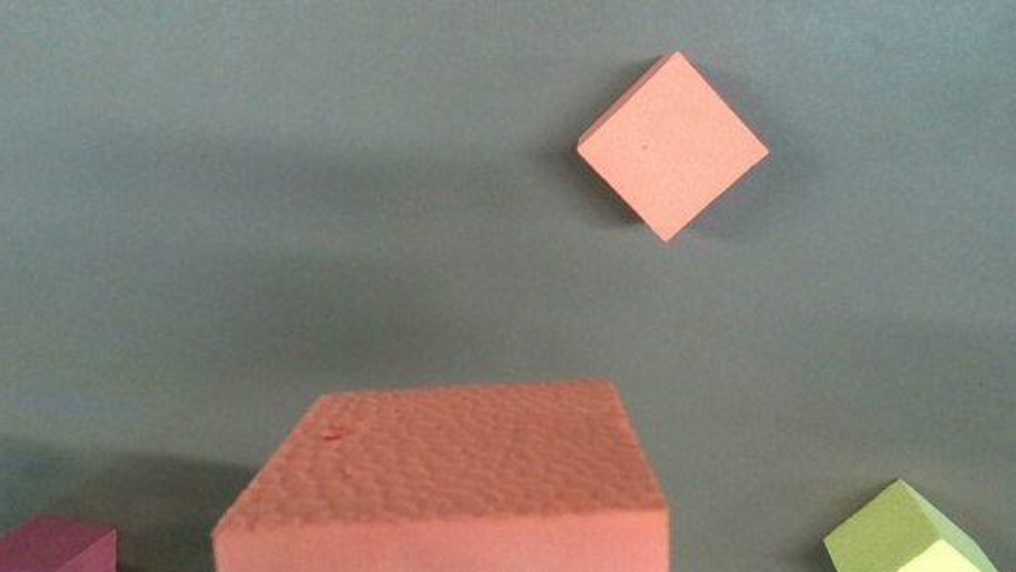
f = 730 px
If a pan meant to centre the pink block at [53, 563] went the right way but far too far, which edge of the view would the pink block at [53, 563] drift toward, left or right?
Right.
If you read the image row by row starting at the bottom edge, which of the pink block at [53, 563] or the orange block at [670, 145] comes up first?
The pink block.
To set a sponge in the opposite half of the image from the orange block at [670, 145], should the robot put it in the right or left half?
Left.
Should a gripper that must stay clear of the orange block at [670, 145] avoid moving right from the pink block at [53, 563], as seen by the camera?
Yes.
